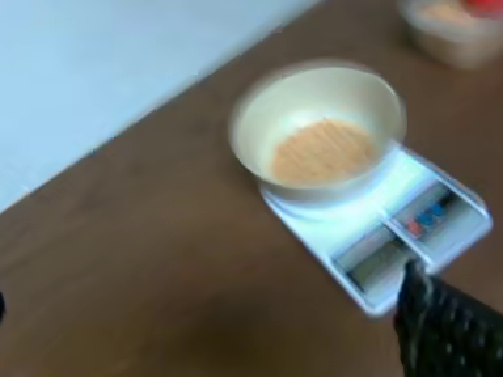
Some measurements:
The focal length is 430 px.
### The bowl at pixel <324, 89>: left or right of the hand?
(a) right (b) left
(a) right

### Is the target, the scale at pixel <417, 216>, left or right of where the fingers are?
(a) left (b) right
(b) right

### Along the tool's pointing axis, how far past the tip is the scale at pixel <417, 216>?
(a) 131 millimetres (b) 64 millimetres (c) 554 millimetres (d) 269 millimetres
(d) 269 millimetres

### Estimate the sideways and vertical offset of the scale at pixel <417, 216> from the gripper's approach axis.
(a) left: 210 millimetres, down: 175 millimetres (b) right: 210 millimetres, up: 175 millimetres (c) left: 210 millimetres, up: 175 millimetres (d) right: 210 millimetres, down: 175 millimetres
(d) right: 210 millimetres, down: 175 millimetres

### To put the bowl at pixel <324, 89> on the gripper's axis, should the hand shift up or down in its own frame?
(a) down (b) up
(a) down

